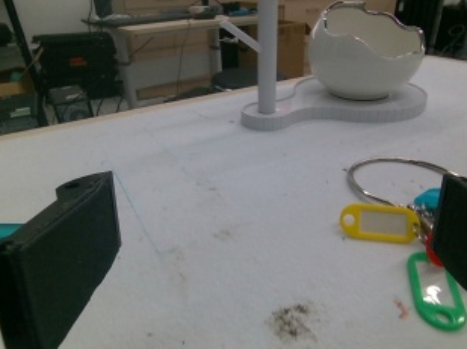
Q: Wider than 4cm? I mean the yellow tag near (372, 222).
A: no
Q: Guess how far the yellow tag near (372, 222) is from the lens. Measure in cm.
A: 21cm or so.
